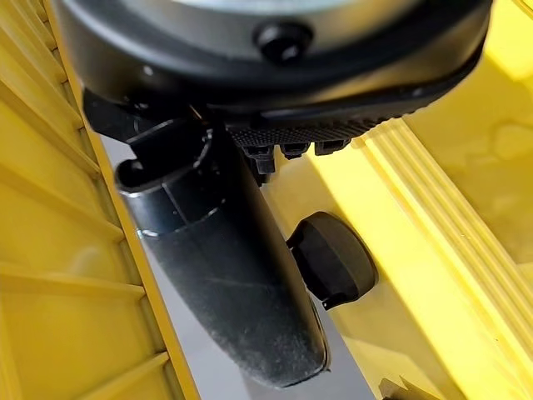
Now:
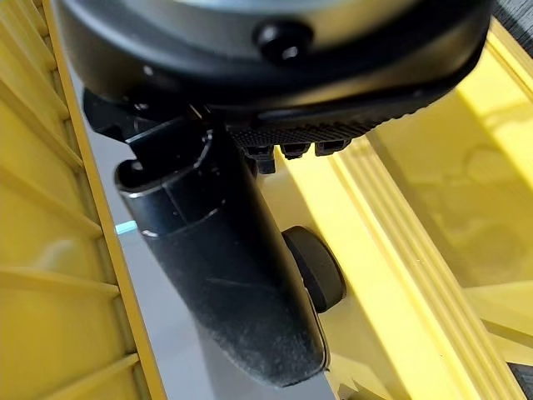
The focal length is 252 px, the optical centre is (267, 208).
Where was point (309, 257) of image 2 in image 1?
[335, 243]
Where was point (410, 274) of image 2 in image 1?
[455, 251]
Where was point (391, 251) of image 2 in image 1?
[431, 227]
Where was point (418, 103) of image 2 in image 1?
on the gripper
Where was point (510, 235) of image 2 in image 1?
out of view
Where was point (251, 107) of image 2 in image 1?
on the gripper
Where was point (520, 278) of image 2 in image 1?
out of view
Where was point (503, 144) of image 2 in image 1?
out of view
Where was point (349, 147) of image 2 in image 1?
hidden
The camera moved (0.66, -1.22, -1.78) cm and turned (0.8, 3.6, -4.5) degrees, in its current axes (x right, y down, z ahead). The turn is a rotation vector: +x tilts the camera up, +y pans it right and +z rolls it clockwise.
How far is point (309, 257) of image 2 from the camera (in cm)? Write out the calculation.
Same point in image 1: (335, 243)
Lens distortion: small
With the camera's turn undone = (335, 243) rotated by (-0.8, -3.6, 4.5) degrees = (315, 251)
Parallax in x = 315 - 309 = 6 px, too small to triangulate
Depth ≈ 37.7 cm
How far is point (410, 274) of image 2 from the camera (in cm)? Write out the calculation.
Same point in image 1: (455, 251)
Lens distortion: small
With the camera's turn undone = (455, 251) rotated by (-0.8, -3.6, 4.5) degrees = (428, 266)
Parallax in x = 428 - 410 = 18 px
Pixels from centre = 428 - 267 = 161 px
Depth = (focal length * move right - pixels from centre * move ahead) / parallax = (252 * 0.66 - 161 * (-1.78)) / 18 = (166.32 - (-286.58)) / 18 = 452.9 / 18 = 25.2 cm
